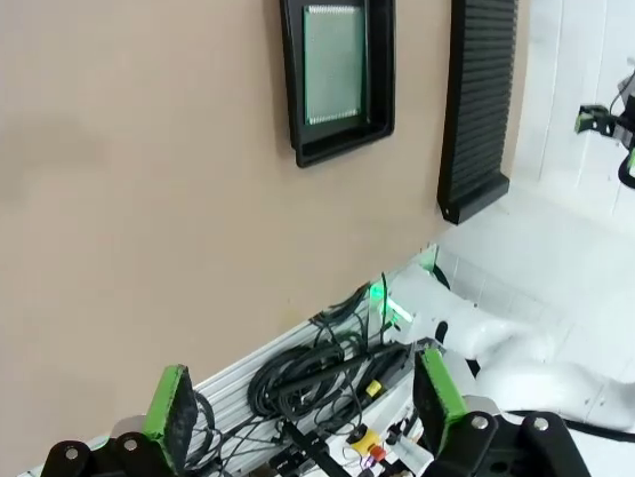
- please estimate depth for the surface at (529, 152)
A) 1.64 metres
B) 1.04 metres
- A)
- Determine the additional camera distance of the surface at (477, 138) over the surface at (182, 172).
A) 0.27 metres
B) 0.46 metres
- A)
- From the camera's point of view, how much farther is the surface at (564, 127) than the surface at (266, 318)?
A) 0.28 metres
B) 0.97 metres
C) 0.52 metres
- B)
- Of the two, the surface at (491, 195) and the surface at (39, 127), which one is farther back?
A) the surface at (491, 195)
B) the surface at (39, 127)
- A)
